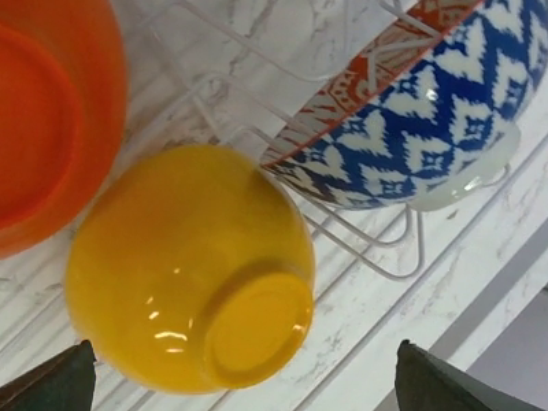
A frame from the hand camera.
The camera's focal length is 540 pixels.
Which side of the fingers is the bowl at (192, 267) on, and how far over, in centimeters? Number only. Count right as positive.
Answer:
-1.8
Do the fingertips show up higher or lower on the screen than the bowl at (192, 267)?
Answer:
Lower.
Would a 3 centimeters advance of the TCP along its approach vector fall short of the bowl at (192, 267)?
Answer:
Yes.
